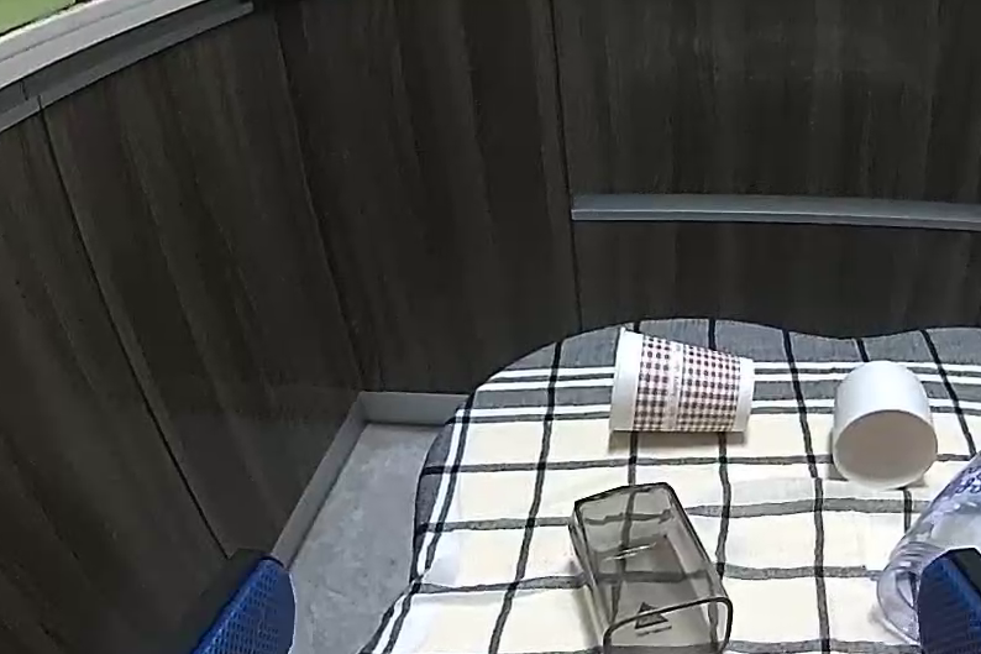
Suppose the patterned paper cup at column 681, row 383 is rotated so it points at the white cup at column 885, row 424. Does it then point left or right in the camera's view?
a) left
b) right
b)
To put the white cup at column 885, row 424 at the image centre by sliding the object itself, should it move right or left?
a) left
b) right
a)
